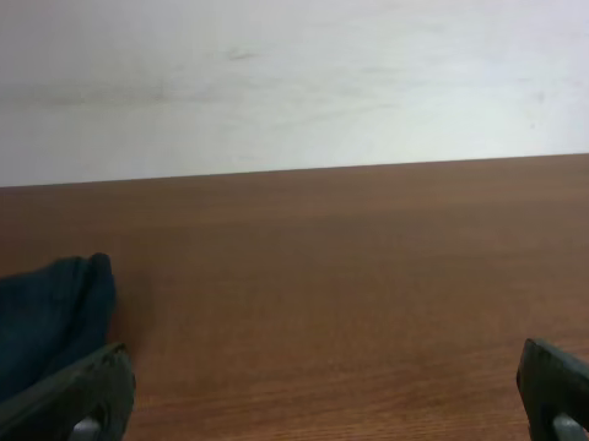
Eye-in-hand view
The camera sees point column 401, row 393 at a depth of 276 mm.
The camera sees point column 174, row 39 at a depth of 536 mm.
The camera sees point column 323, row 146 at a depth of 613 mm.
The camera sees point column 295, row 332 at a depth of 335 mm.
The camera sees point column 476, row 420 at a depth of 252 mm.
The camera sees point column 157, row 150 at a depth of 610 mm.
